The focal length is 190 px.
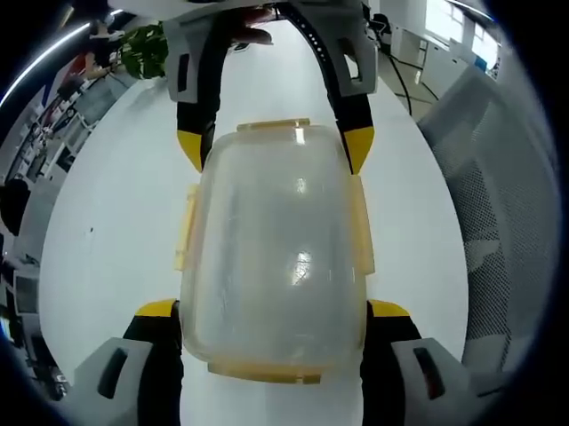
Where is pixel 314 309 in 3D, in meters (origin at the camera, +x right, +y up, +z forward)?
(0.021, -0.060, 0.109)

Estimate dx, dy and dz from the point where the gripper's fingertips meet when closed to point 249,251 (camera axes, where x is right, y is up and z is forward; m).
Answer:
(-0.020, 0.025, 0.004)

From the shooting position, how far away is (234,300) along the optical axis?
11.5 cm

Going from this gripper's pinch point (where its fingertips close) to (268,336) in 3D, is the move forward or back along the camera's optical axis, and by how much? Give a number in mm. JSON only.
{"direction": "back", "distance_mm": 22}

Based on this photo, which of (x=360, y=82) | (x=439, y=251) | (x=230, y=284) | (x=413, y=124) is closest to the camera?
(x=360, y=82)

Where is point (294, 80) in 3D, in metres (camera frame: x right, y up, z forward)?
(0.026, 0.265, 0.301)

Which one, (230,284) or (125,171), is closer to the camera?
(230,284)

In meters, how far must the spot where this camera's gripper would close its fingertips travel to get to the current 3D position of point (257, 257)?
0.025

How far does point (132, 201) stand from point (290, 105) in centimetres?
29.4

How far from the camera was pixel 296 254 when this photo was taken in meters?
0.125

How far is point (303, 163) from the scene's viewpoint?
0.490 feet

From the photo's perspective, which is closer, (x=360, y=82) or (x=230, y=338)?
(x=360, y=82)

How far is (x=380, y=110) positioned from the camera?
24.1 centimetres

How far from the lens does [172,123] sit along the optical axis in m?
0.299

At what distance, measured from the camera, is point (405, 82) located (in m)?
1.625

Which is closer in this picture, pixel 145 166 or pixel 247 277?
pixel 247 277

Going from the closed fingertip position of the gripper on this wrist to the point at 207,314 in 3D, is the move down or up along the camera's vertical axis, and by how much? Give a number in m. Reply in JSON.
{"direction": "down", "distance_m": 0.018}

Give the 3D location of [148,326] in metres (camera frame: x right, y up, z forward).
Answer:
(-0.066, -0.055, 0.063)

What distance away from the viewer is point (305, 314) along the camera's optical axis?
0.108 m

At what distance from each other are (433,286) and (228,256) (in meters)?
0.196

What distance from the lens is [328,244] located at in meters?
0.125

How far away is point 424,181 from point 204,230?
0.804ft

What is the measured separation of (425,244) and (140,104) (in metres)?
0.798

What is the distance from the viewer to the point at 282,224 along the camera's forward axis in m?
0.134

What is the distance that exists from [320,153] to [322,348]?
0.148 meters

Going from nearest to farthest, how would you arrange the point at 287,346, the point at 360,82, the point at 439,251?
the point at 360,82, the point at 287,346, the point at 439,251

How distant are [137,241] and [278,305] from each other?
212mm
